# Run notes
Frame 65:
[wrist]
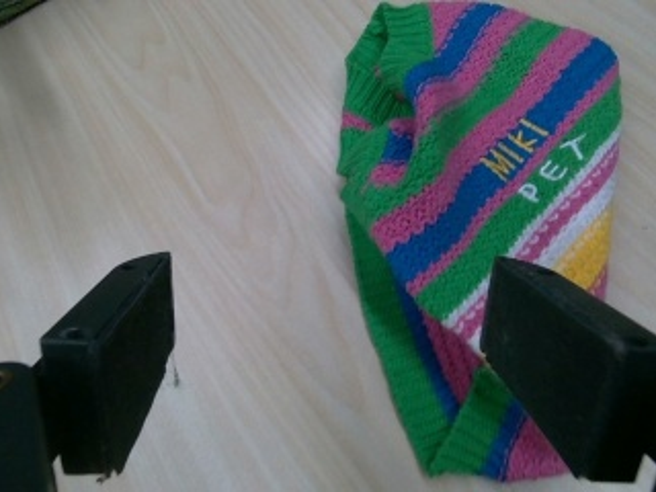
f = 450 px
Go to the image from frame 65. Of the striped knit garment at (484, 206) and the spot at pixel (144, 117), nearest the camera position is the striped knit garment at (484, 206).
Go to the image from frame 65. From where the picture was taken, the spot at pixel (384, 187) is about 7.1 inches away.
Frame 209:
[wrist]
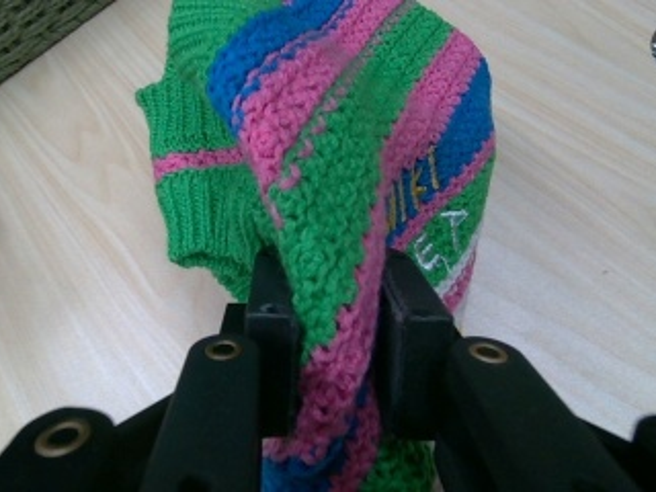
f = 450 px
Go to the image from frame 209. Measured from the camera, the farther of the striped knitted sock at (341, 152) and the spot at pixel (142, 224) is the spot at pixel (142, 224).
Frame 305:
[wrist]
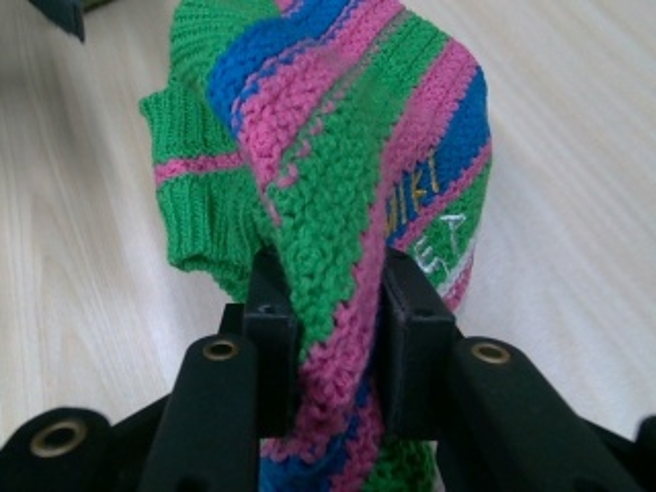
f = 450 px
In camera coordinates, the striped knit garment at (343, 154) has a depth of 3.4 inches.
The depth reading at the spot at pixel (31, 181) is 9.0 inches.
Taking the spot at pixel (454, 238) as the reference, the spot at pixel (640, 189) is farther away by 2.6 inches.
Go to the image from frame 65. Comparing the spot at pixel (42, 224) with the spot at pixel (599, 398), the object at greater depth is the spot at pixel (42, 224).
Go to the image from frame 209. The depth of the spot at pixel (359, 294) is 3.1 inches.
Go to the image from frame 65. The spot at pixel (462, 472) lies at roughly 7.0 inches from the camera.
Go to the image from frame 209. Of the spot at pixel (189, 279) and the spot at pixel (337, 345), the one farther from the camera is the spot at pixel (189, 279).
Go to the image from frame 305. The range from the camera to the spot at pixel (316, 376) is 3.0 inches.
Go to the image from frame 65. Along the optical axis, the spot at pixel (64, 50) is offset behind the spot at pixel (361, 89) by 2.3 inches.
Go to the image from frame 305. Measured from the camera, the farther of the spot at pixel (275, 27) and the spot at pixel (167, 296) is the spot at pixel (167, 296).
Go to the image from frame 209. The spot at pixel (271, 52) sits 3.5 inches from the camera.
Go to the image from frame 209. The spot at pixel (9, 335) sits 8.8 inches from the camera.
